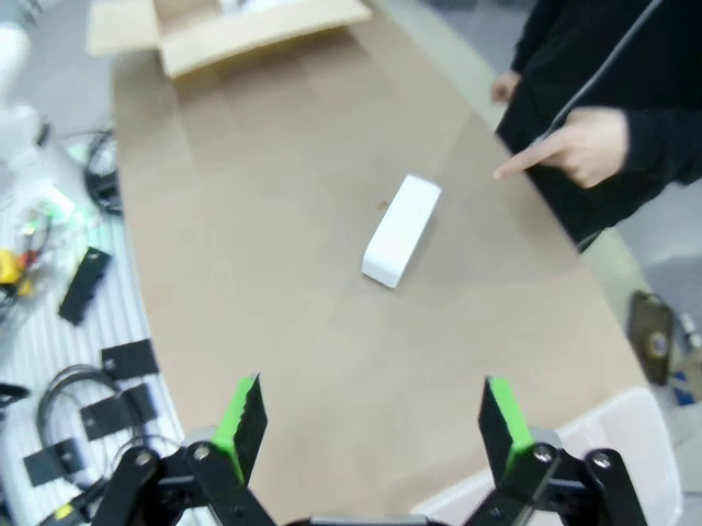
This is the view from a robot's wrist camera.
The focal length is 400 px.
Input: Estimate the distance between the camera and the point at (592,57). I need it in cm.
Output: 46.9cm
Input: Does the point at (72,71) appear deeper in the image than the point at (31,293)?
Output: yes
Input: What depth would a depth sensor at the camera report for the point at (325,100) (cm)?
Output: 62.3cm
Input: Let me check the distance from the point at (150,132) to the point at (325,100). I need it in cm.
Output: 30.4cm
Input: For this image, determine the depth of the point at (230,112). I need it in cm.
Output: 61.0cm
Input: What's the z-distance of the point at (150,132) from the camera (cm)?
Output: 59.5cm
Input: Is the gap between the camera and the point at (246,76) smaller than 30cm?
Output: no
